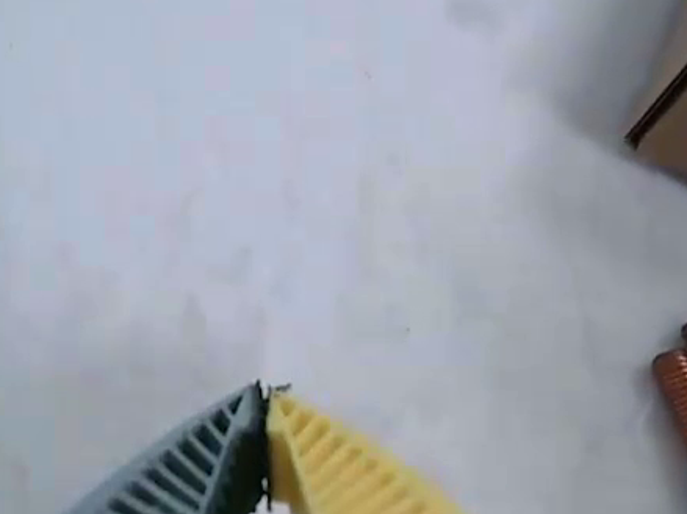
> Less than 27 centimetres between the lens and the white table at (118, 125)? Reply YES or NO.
YES
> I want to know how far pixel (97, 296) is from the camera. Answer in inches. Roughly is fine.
approximately 7 inches
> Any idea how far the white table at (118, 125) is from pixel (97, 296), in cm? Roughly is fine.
approximately 5 centimetres
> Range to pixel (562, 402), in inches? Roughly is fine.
approximately 7 inches
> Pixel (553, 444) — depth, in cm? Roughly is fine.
approximately 17 centimetres
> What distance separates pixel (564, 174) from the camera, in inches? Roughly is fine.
approximately 8 inches
